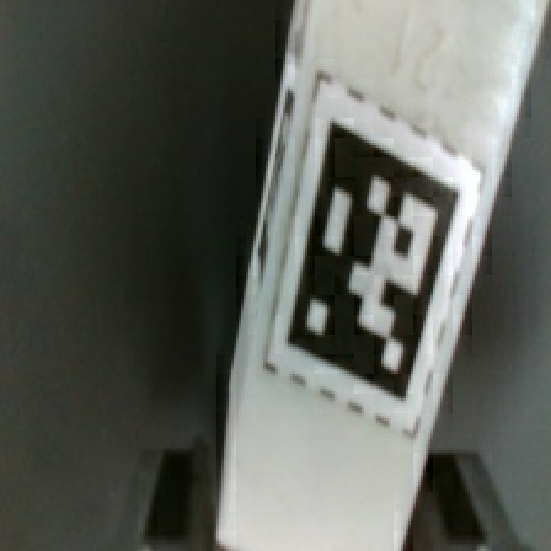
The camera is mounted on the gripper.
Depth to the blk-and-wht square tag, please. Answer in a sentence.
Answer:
That's 6.3 cm.
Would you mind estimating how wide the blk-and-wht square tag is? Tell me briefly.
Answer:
Looks like 2.8 cm.
